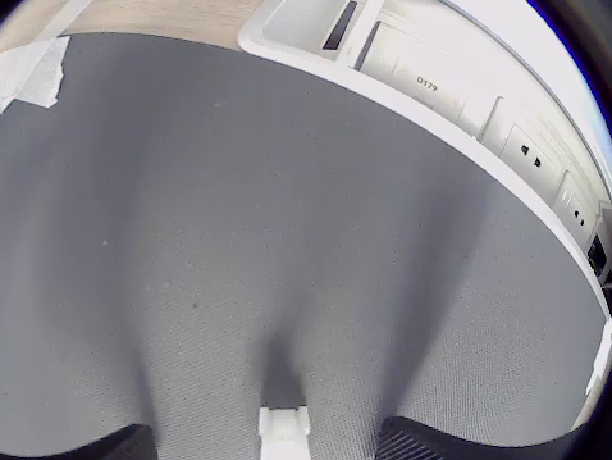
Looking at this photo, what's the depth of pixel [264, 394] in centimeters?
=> About 7.9 centimeters.
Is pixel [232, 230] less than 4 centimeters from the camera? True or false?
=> False.
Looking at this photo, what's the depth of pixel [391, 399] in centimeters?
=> About 8.1 centimeters.
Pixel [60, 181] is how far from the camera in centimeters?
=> About 7.7 centimeters.
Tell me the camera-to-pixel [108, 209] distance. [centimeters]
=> About 7.8 centimeters.
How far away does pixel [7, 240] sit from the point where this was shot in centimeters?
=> About 7.4 centimeters.
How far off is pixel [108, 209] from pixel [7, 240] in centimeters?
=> About 4.7 centimeters.
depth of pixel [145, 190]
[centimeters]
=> About 8.0 centimeters.
